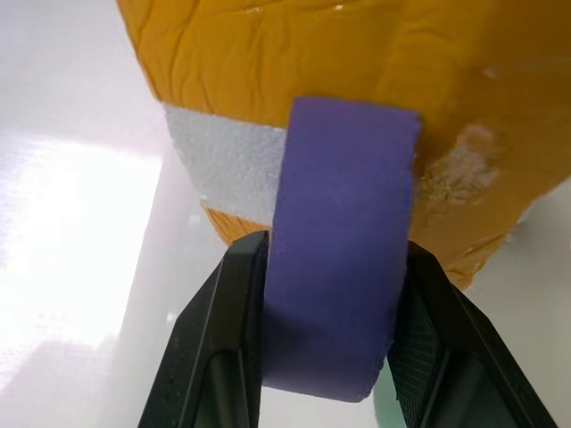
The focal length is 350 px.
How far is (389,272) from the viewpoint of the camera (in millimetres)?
68

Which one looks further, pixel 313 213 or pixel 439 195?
pixel 439 195

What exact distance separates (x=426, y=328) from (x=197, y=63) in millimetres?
78

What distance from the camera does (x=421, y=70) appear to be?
70 mm

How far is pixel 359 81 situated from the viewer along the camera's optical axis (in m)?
0.074

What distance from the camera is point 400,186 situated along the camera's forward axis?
69 millimetres

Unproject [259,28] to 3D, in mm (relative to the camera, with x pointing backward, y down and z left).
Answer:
(-74, -40, 5)

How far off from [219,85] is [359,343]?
6.9 cm

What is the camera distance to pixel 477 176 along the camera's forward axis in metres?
0.086

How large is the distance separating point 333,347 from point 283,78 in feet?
0.193

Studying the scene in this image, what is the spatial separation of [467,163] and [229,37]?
0.062 metres

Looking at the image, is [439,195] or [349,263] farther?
[439,195]

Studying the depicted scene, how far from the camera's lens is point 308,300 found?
2.75 inches

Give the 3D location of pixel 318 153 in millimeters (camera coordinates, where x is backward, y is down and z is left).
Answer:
(-72, -13, -7)

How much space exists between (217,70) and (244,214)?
5.0 centimetres

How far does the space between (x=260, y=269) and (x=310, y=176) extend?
0.079 feet

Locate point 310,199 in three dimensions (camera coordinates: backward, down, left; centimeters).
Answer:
(-7.0, -0.3, -0.5)

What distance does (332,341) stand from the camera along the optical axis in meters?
0.071

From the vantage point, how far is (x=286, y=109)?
0.274ft

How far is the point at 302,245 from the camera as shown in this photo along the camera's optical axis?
7.0 cm

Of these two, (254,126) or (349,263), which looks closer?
(349,263)
